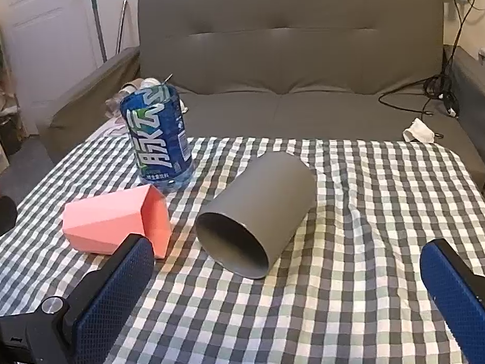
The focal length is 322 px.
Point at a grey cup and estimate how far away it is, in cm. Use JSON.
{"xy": [256, 213], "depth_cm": 22.9}
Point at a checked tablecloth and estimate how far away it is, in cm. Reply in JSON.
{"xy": [289, 342], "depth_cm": 19.3}
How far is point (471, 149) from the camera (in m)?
0.775
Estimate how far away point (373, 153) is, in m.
0.399
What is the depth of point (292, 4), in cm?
103.3
